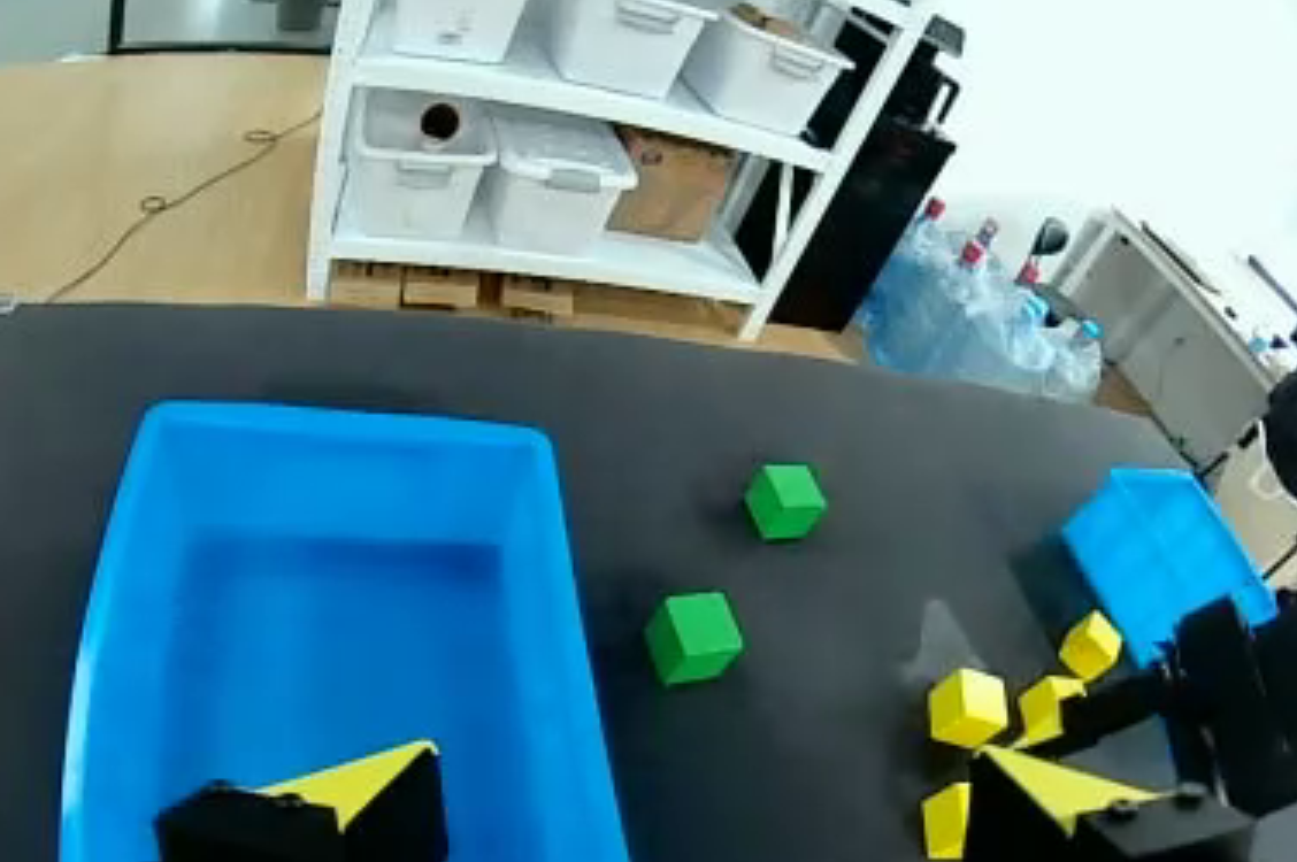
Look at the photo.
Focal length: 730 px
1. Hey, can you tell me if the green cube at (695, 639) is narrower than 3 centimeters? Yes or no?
no
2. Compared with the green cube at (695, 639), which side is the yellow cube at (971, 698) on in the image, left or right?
right
